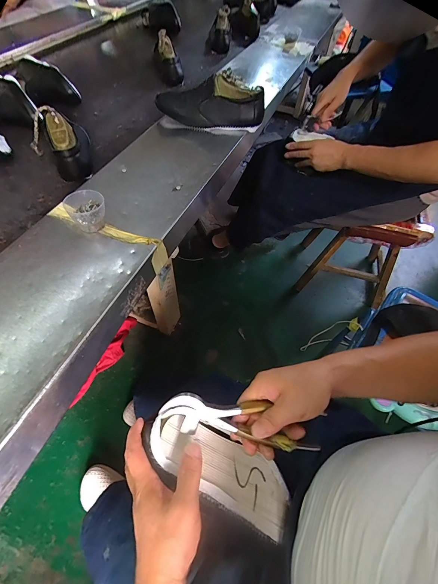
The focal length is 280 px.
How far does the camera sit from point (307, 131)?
2.856ft

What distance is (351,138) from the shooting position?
3.203 ft

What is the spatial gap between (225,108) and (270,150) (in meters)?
0.256

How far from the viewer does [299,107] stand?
2012 mm

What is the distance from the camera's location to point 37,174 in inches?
25.52

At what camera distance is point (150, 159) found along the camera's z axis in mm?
645

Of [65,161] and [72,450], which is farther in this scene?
[72,450]

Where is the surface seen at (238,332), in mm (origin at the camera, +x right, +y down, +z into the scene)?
(82, 170, 1178)

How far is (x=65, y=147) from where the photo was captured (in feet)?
1.925

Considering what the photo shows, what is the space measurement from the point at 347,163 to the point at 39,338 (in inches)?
32.40

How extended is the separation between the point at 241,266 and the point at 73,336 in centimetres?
102.5

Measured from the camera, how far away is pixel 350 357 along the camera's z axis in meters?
0.349

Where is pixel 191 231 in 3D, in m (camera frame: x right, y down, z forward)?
(-0.146, -0.318, 1.473)

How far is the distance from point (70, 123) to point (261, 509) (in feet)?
2.690

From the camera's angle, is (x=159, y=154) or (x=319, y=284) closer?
(x=159, y=154)

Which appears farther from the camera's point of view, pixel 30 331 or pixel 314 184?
pixel 314 184

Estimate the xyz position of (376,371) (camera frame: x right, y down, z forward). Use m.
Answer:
(0.192, 0.097, 0.343)

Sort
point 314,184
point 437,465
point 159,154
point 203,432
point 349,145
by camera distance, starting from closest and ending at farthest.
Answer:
point 437,465 < point 203,432 < point 159,154 < point 349,145 < point 314,184

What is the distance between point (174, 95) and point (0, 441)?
755mm

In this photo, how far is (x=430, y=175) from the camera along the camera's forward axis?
2.220 ft

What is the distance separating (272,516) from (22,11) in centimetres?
208.7

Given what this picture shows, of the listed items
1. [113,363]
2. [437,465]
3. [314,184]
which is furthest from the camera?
[113,363]

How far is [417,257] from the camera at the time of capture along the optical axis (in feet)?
4.764
